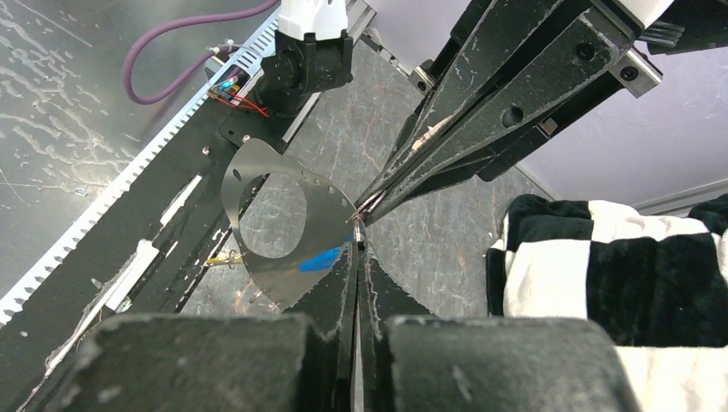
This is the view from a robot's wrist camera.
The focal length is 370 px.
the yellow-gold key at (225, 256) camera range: 426 mm
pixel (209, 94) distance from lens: 473 mm
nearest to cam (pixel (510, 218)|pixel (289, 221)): pixel (289, 221)
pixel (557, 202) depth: 687 mm
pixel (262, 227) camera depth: 459 mm
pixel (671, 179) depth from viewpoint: 742 mm
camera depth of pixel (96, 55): 418 mm
